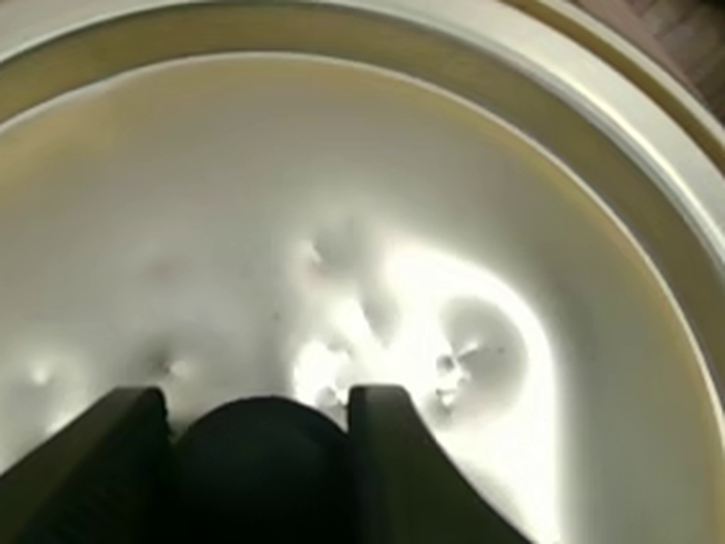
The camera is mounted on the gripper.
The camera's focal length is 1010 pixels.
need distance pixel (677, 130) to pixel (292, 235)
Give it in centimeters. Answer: around 5.9 centimetres
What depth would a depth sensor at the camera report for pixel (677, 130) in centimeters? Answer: around 14.8 centimetres
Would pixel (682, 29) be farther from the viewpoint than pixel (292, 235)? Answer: yes
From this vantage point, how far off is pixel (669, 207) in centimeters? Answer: around 14.8 centimetres
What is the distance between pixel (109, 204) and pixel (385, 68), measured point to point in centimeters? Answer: around 4.6 centimetres
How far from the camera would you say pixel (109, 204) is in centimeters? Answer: around 14.4 centimetres
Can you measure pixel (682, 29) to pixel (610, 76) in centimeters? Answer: around 8.1 centimetres
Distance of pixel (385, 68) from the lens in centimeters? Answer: around 15.1 centimetres
